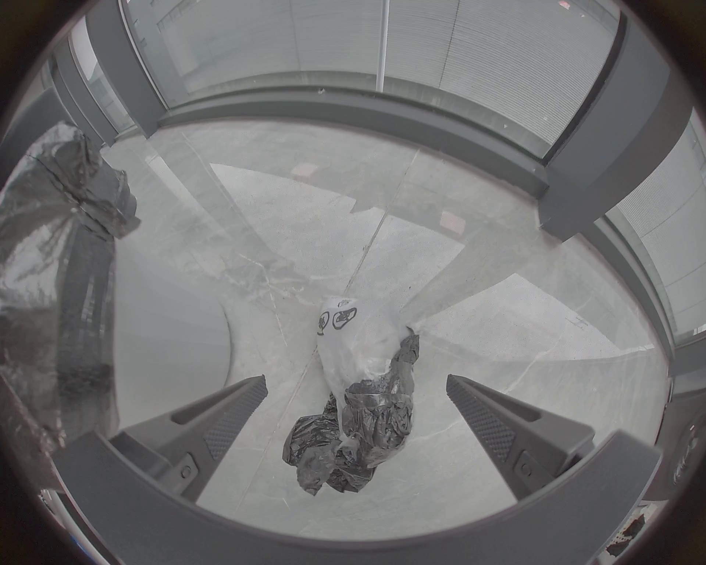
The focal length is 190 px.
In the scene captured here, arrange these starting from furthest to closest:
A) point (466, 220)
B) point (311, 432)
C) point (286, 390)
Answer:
1. point (466, 220)
2. point (286, 390)
3. point (311, 432)

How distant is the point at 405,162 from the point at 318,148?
15.6cm

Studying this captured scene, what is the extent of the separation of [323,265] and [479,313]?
20.0cm

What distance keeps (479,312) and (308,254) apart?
22.3 centimetres

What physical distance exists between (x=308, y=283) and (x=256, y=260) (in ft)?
0.261

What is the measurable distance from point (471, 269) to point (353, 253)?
6.11 inches

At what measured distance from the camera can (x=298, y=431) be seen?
0.462 feet

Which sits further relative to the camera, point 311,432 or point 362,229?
point 362,229

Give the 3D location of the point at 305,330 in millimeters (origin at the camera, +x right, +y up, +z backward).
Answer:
(-52, -52, -205)

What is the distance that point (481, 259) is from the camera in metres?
0.227

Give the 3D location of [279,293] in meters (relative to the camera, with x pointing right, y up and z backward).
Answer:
(-0.086, -0.012, -0.218)

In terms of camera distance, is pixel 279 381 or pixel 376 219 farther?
pixel 376 219

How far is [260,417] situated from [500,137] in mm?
597

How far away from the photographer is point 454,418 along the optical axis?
168 millimetres

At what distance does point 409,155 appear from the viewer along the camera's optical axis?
28.9 centimetres

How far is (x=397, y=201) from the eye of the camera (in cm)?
25.5

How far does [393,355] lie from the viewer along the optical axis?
0.419ft

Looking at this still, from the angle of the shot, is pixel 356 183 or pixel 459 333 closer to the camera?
pixel 459 333

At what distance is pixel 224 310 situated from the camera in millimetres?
214

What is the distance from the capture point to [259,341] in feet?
0.660

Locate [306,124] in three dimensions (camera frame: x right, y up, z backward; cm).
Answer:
(-9.8, 33.9, -32.9)

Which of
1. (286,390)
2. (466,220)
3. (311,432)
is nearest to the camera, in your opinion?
(311,432)

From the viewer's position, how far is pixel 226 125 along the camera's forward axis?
0.358 metres
